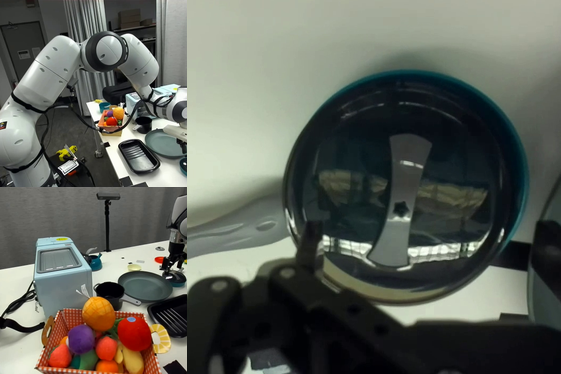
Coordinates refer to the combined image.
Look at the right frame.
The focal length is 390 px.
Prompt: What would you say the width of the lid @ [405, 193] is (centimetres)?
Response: Best guess: 11.0 centimetres.

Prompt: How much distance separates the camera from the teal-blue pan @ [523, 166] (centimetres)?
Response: Approximately 17.8 centimetres.

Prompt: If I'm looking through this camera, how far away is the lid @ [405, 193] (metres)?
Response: 0.179 metres, roughly.

